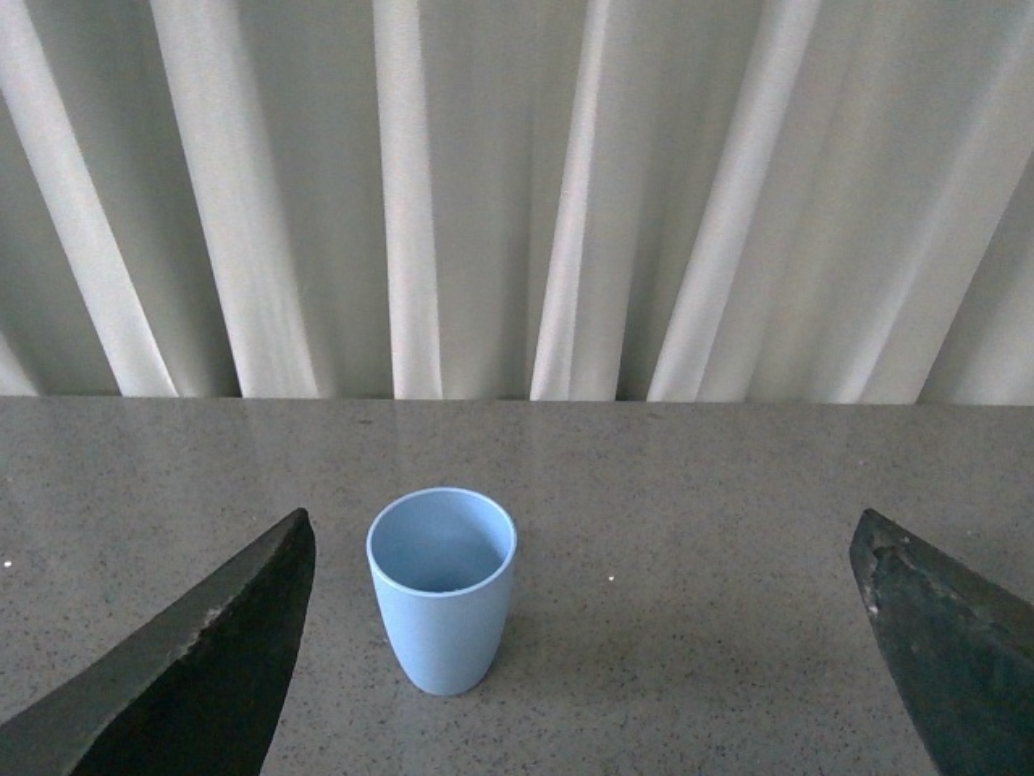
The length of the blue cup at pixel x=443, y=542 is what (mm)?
116 mm
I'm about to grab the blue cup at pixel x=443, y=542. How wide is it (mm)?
67 mm
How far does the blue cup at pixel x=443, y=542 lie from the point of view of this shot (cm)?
38.3 cm
